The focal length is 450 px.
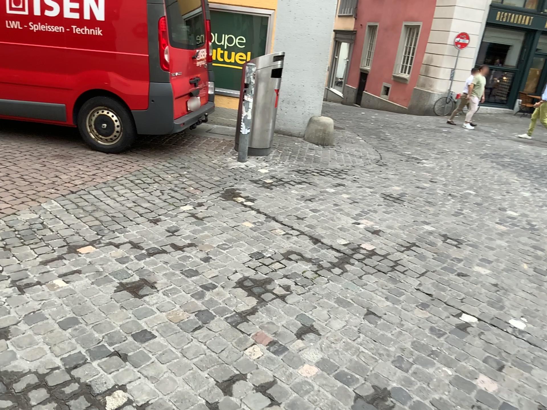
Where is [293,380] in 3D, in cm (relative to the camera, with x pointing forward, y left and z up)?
(205, -11, -79)

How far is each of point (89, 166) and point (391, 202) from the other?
10.3 feet

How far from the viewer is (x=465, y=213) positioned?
4.57 m

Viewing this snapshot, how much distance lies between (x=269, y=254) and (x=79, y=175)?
2288 millimetres

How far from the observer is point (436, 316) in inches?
105

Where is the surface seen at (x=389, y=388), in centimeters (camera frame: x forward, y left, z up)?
(206, -54, -83)

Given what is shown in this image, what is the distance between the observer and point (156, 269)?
288 cm

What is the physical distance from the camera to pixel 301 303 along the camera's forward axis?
8.79ft

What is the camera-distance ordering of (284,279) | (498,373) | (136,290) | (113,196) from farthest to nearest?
(113,196), (284,279), (136,290), (498,373)

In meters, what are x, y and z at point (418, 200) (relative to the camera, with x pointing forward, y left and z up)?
(4.79, -1.58, 0.05)

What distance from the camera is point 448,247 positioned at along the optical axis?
144 inches

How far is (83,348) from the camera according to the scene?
2.12 m

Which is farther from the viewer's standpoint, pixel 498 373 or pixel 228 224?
pixel 228 224

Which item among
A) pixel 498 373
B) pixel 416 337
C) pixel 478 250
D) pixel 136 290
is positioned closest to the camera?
pixel 498 373

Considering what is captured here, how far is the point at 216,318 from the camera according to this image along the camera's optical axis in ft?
8.04

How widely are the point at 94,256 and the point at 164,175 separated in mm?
1941

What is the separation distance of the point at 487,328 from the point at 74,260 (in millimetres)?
2530

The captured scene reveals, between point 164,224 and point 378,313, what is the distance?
180cm

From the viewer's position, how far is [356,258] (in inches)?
131

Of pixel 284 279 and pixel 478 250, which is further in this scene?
pixel 478 250

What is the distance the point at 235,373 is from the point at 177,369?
260 millimetres

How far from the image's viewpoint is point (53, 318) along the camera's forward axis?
2303 millimetres
